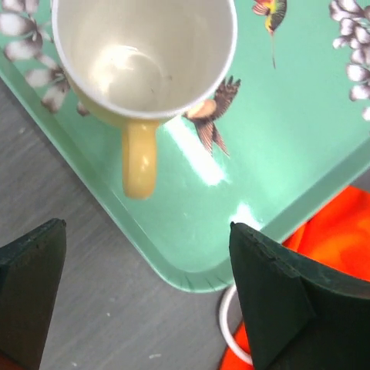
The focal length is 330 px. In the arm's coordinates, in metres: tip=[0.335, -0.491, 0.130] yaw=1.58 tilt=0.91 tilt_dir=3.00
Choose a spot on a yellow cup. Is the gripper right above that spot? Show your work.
Yellow cup: pixel (146, 53)
Going straight down, the gripper lands at: (124, 214)
Offset right in the image ≈ 0.015 m
Offset up in the image ≈ 0.116 m
Image right, in the arm's axes = (cos(yaw), sin(yaw)) = (cos(1.58), sin(1.58)) = (-0.009, 1.000)
Image up, in the arm's axes = (-sin(yaw), cos(yaw)) = (-1.000, -0.009)
Move = offset right × image right + offset up × image up = 0.015 × (-0.009, 1.000) + 0.116 × (-1.000, -0.009) = (-0.116, 0.014) m
Target = tip + move = (0.335, -0.491) + (-0.116, 0.014) = (0.219, -0.477) m
Length of the move = √((-0.116)² + 0.014²) = 0.117 m
Lined up (within 0.02 m)? 0.117 ≥ 0.02, so no
